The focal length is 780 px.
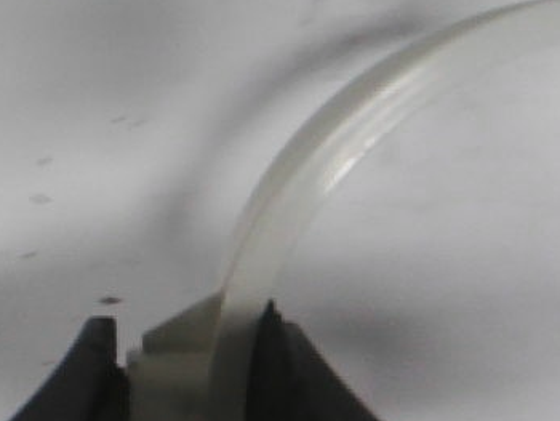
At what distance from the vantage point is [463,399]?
0.18 metres

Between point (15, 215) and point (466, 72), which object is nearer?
point (466, 72)

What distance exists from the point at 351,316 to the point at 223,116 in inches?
2.08

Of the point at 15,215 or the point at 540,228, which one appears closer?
the point at 15,215

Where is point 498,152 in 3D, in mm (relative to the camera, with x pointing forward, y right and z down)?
(177, 47, -13)

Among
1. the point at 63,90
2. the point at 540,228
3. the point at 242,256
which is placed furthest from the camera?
the point at 540,228

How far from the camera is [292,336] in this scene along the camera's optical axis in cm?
11.2

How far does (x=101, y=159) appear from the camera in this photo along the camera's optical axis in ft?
0.53

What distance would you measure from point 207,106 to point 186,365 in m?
0.06

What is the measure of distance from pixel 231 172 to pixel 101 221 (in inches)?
1.17

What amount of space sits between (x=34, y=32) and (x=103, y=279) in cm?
5.4

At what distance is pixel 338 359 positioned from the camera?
0.586ft

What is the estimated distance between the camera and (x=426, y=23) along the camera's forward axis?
170mm

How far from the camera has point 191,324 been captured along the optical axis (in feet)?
0.40

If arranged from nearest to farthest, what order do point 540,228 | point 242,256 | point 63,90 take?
1. point 242,256
2. point 63,90
3. point 540,228

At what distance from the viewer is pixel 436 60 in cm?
11.8

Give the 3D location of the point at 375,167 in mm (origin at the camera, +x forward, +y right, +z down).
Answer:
(173, 20, -9)

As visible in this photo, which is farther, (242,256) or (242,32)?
(242,32)

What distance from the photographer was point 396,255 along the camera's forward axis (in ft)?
0.58

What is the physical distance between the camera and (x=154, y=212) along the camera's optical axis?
166 mm

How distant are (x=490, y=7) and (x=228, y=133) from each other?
0.06 metres

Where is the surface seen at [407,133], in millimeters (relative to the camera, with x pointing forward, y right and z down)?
(173, 27, -17)
